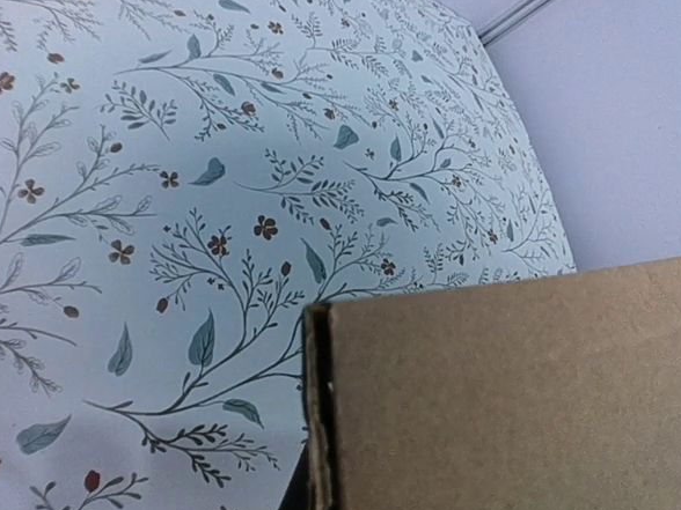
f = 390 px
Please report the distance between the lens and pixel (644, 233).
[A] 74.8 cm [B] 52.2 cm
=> [B] 52.2 cm
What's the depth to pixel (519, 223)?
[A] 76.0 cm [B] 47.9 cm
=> [B] 47.9 cm
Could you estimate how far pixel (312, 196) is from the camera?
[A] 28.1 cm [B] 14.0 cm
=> [A] 28.1 cm
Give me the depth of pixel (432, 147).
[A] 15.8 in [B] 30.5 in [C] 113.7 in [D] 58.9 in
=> [A] 15.8 in
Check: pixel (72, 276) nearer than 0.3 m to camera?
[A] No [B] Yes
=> [B] Yes
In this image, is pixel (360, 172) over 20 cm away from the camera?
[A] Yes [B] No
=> [A] Yes
